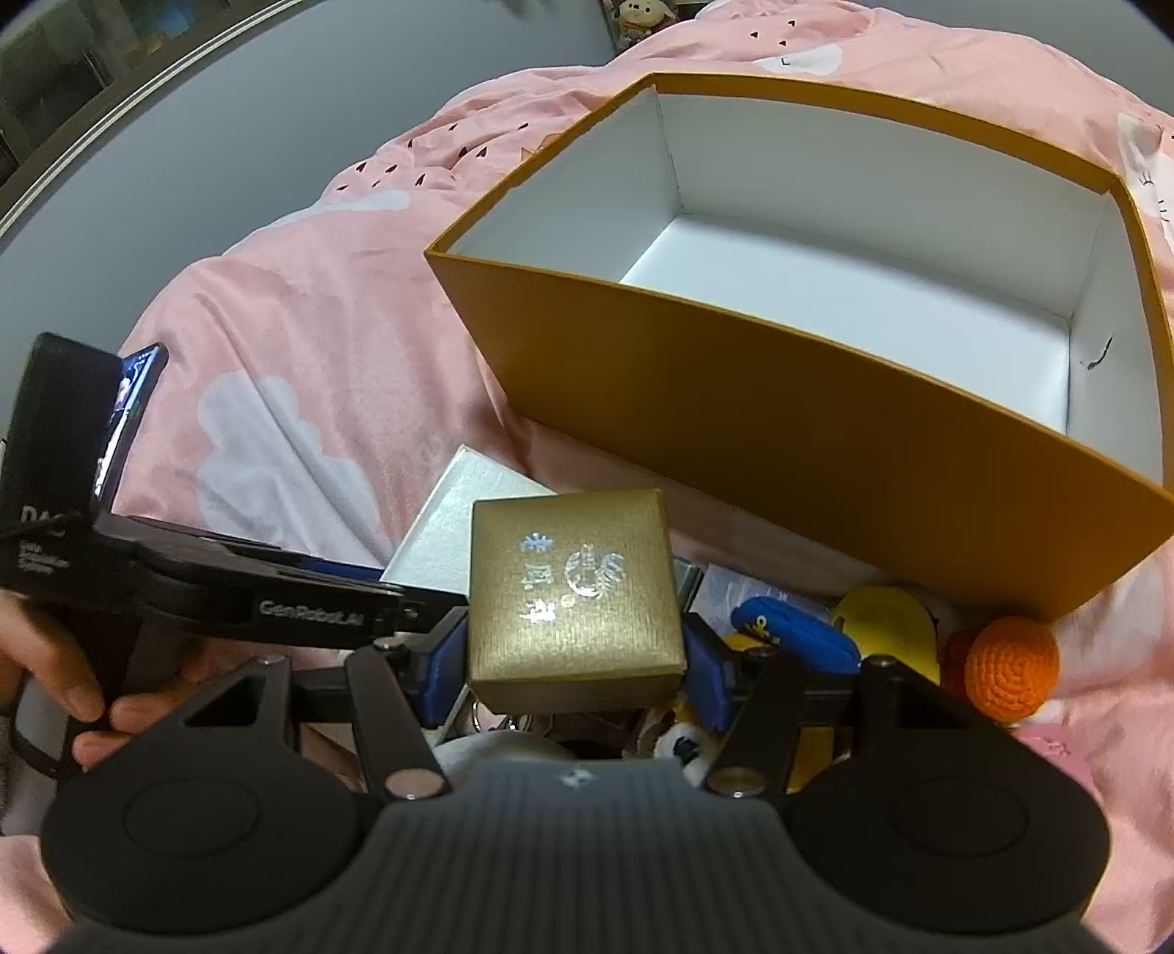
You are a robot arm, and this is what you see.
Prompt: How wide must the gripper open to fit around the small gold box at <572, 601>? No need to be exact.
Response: 0.05 m.

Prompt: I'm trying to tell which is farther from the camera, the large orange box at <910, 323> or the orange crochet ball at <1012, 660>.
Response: The large orange box.

